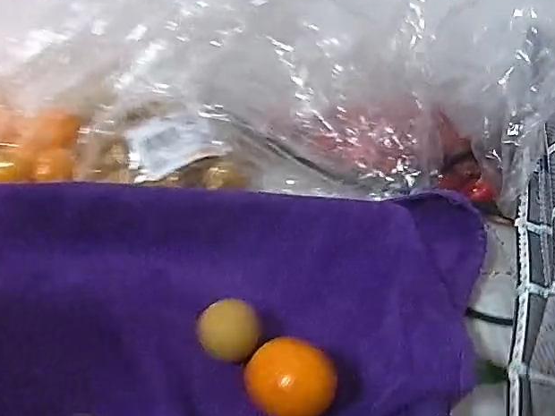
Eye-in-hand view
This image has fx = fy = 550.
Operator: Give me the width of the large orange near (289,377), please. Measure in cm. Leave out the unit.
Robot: 3.6
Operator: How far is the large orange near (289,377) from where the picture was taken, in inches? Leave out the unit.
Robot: 8.2
